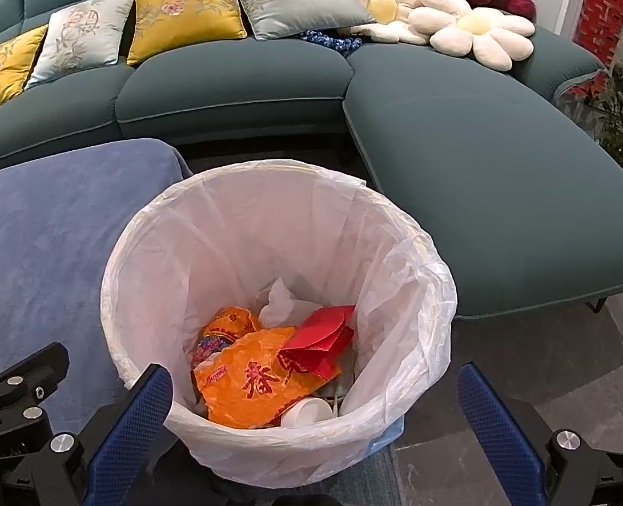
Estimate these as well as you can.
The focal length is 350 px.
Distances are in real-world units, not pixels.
1. Tell me how far it is between the spot at pixel <365, 493> and the spot at pixel <610, 280>. Reply in plain English.
The Euclidean distance from the spot at pixel <365, 493> to the spot at pixel <610, 280> measures 632 mm.
2. Estimate depth: the spot at pixel <308, 23>. Reply in plain English.
The spot at pixel <308, 23> has a depth from the camera of 1011 mm.
3. Next, the distance between the spot at pixel <538, 470> and the spot at pixel <308, 23>. Reply in plain English.
Taking depth into account, the spot at pixel <538, 470> and the spot at pixel <308, 23> are 1259 mm apart.
4. Are the camera and the spot at pixel <236, 229> less than 100 mm apart? Yes or no?
No.
5. Which is farther from the spot the photo was taken from, the spot at pixel <538, 470> or the spot at pixel <365, 493>? Reply in plain English.
Between the spot at pixel <538, 470> and the spot at pixel <365, 493>, the one lying at greater depth is the spot at pixel <365, 493>.
6. I want to know how far the spot at pixel <208, 345> is from the camera. Reply in plain English.
By my estimate, the spot at pixel <208, 345> is 366 mm from the camera.
